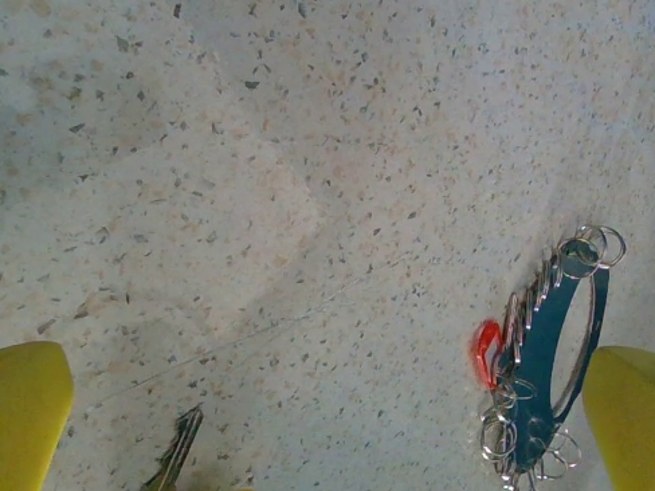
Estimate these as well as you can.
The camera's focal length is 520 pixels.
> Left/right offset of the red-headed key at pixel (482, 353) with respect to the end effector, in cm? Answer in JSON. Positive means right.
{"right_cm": 8.1}
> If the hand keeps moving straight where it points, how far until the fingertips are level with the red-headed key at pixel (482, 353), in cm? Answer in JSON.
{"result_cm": 13.1}
